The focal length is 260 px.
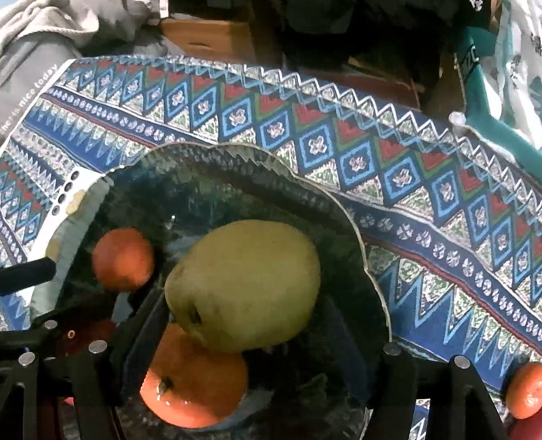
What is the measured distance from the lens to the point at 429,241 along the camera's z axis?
0.481 ft

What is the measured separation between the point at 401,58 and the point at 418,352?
23.55 inches

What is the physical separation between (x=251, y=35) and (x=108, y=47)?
1.215ft

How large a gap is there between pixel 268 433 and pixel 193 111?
263 mm

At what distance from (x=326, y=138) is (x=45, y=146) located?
0.352 m

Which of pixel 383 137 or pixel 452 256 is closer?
pixel 452 256

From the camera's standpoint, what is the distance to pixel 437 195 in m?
0.155

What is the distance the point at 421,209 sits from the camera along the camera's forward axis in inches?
6.06

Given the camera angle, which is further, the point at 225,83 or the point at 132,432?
the point at 225,83

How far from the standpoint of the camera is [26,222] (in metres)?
0.219

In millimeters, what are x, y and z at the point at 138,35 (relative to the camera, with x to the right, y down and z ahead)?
(-354, -531, 538)

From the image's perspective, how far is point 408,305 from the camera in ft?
0.449

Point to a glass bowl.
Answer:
[344,258]

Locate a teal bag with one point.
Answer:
(511, 114)

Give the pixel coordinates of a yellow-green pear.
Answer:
(247,285)

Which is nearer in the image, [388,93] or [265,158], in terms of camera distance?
[265,158]

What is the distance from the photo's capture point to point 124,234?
0.163 m

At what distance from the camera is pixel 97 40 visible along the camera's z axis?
1.358ft

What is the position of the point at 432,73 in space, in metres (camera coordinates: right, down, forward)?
(0.360, -0.318, 0.429)

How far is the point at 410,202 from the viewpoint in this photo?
6.27 inches

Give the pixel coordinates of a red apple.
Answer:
[537, 439]
